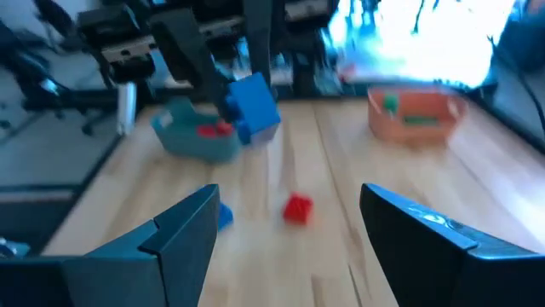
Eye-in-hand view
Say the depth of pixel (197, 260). 8.1 centimetres.
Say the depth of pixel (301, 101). 62.8 centimetres.
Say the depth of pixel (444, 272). 6.4 centimetres.
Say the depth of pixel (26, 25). 241.8 centimetres.
